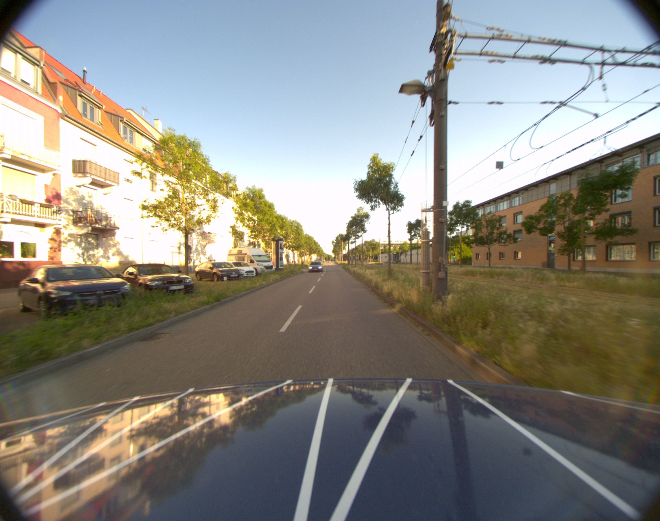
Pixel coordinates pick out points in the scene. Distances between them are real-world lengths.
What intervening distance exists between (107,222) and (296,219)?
25.7m

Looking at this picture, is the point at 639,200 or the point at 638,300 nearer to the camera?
the point at 638,300

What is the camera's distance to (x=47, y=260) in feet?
46.0

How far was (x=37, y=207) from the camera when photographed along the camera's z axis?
12.9 metres

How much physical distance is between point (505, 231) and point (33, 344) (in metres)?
48.3

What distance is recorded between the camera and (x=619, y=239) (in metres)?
26.4

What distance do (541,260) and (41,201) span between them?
55.3m

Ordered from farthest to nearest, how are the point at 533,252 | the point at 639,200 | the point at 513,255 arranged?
the point at 513,255
the point at 533,252
the point at 639,200

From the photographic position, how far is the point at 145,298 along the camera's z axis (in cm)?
735

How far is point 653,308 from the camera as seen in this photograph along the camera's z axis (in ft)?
24.8

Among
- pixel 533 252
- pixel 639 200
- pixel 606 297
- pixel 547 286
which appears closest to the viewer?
pixel 606 297

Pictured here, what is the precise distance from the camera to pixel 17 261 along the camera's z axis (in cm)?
1284

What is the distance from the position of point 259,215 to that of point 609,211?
133 feet

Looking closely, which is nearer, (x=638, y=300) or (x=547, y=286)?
(x=638, y=300)

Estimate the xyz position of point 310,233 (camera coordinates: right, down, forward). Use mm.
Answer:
(-6526, -8932, 71142)

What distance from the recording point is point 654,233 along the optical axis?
23631 millimetres

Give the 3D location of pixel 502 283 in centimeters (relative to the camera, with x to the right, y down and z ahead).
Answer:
(1141, 133, 1548)

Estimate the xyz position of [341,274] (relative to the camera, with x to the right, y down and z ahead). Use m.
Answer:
(1.12, 1.30, 26.25)

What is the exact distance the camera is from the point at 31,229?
523 inches

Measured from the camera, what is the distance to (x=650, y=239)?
2390cm

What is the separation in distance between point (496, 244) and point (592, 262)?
1107 centimetres

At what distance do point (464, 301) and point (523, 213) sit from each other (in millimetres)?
45371
